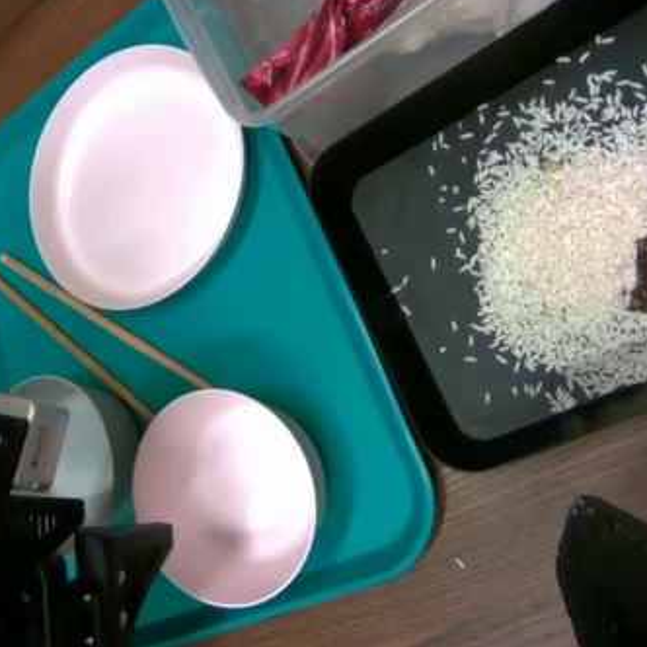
Measured against the claw, the pale pink plate at (135,174) lies left.
The lateral move that lines the hand up with the teal tray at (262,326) is 0.3 centimetres to the right.
Projected onto the approach axis, the distance from the fingertips to the pale pink plate at (135,174) comes to 37.9 centimetres.
The distance from the camera to the teal tray comes out to 40.5 centimetres.
